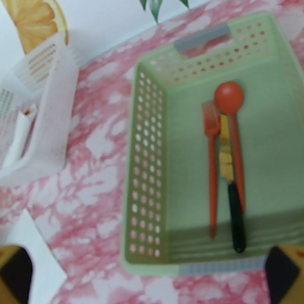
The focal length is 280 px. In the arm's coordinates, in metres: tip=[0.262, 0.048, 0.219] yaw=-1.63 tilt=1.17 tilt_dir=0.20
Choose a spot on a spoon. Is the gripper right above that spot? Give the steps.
Spoon: at (229, 97)
Going straight down, the gripper lands at: (257, 281)
Offset right in the picture ≈ 0.009 m (as if seen from straight overhead; perspective puts the point's pixel left of the landing spot)
Offset up in the picture ≈ 0.232 m
Picture right, in the arm's axes = (cos(yaw), sin(yaw)) = (cos(-1.63), sin(-1.63)) = (-0.059, -0.998)
Picture up, in the arm's axes = (-sin(yaw), cos(yaw)) = (0.998, -0.059)
Move = offset right × picture right + offset up × picture up = 0.009 × (-0.059, -0.998) + 0.232 × (0.998, -0.059) = (0.231, -0.023) m
Target = tip + move = (0.262, 0.048) + (0.231, -0.023) = (0.493, 0.025) m
Distance to move = √(0.231² + (-0.023)²) = 0.232 m
Lined up (within 0.02 m)? 0.232 ≥ 0.02, so no
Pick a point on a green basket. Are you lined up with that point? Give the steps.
Green basket: at (144, 165)
Going straight down, the gripper lands at: (257, 281)
Offset right in the picture ≈ -0.104 m
Offset up in the picture ≈ 0.150 m
Picture right, in the arm's axes = (cos(yaw), sin(yaw)) = (cos(-1.63), sin(-1.63)) = (-0.059, -0.998)
Picture up, in the arm's axes = (-sin(yaw), cos(yaw)) = (0.998, -0.059)
Move = offset right × picture right + offset up × picture up = -0.104 × (-0.059, -0.998) + 0.150 × (0.998, -0.059) = (0.156, 0.095) m
Target = tip + move = (0.262, 0.048) + (0.156, 0.095) = (0.418, 0.143) m
Distance to move = √(0.156² + 0.095²) = 0.183 m
Lined up (within 0.02 m)? 0.183 ≥ 0.02, so no
